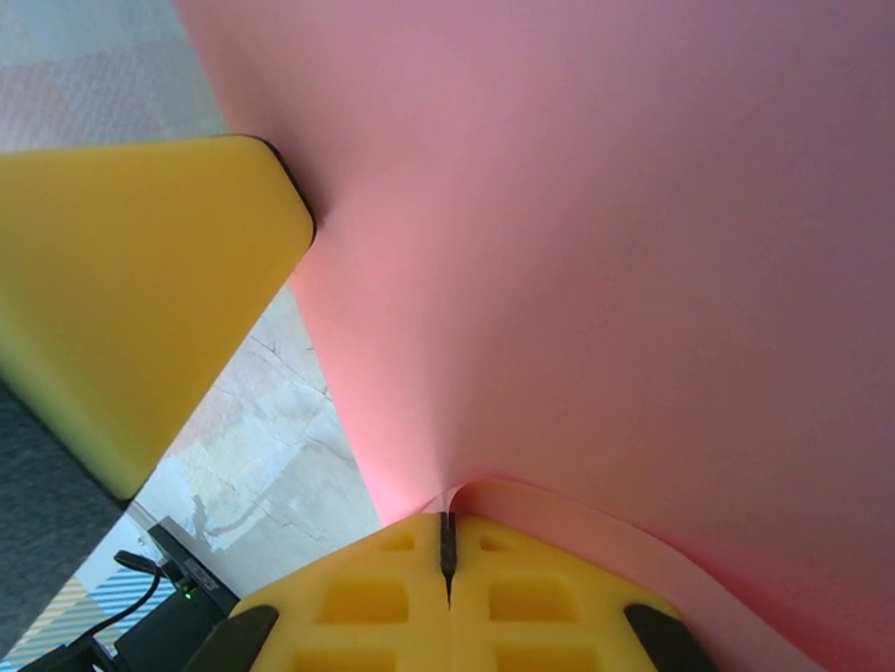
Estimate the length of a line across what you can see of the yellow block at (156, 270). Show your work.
Real span ≈ 3.2 cm
Edge pixels: (156, 143), (156, 459)
Apparent span = 459 - 143 = 316 px
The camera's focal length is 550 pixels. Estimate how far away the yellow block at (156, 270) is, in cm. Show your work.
Distance from the camera = focal length * real span / apparent span = 550 * 3.2 / 316 = 5.6 cm
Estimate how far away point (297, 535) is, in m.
0.171
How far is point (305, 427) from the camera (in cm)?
11.8
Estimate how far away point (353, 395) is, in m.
0.095
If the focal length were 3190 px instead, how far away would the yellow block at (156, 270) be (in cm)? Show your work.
Distance from the camera = focal length * real span / apparent span = 3190 * 3.2 / 316 = 32.3 cm
